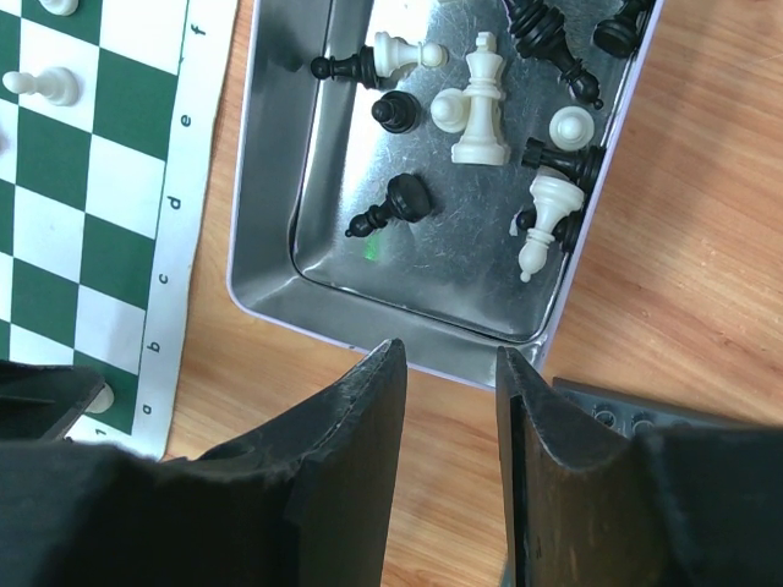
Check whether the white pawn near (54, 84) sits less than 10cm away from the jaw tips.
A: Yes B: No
B
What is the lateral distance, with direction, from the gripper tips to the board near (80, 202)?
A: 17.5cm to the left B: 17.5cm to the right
A
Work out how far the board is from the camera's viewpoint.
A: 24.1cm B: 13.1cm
A
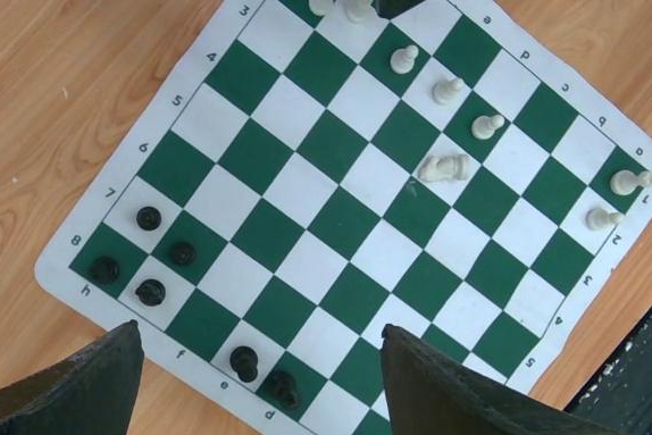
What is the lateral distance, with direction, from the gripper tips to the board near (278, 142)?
1.0cm to the right
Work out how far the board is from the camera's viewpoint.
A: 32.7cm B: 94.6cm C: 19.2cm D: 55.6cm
A
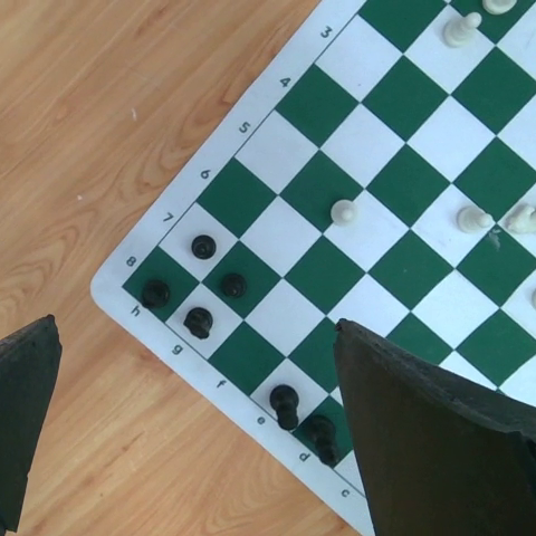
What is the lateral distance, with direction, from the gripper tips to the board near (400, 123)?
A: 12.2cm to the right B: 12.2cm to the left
A
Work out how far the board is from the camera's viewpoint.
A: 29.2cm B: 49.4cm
A
